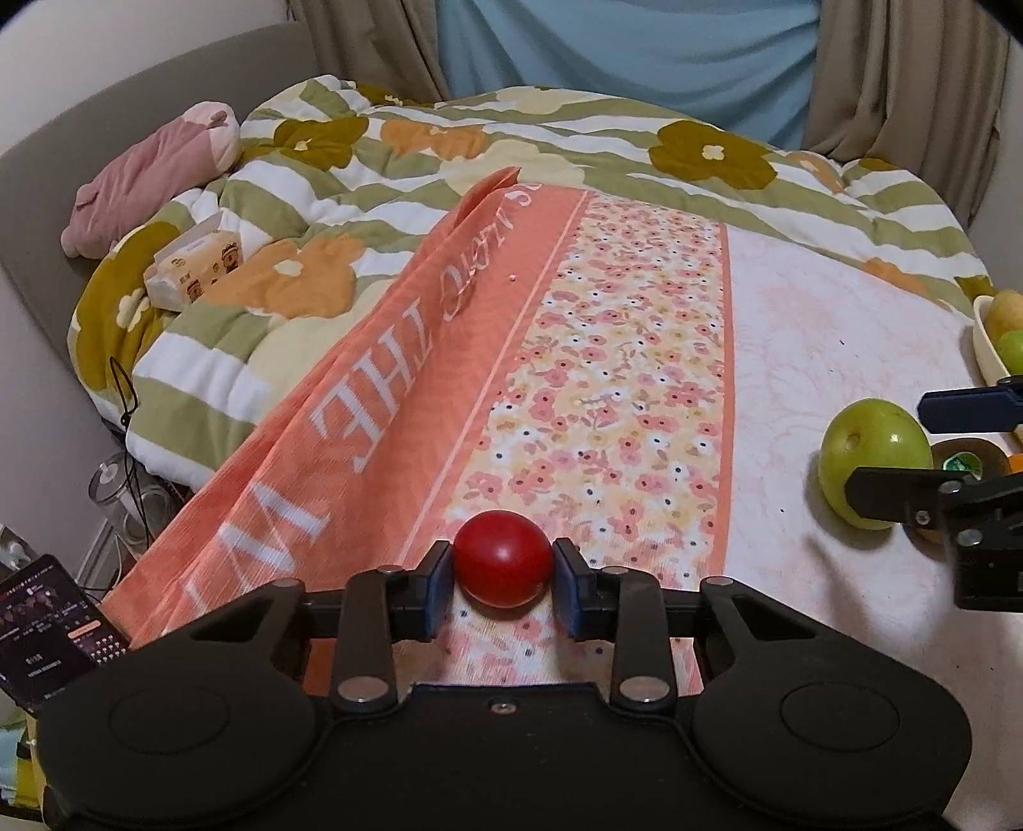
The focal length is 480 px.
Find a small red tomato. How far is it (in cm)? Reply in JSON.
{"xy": [502, 566], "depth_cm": 13.7}
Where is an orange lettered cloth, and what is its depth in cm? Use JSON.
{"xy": [359, 410], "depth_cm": 15.8}
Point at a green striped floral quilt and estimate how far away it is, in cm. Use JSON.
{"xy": [512, 147], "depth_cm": 80.4}
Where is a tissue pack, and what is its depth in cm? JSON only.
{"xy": [195, 269], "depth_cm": 53.2}
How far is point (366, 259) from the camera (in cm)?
65.3
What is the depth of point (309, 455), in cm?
14.0
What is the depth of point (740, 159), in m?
0.724
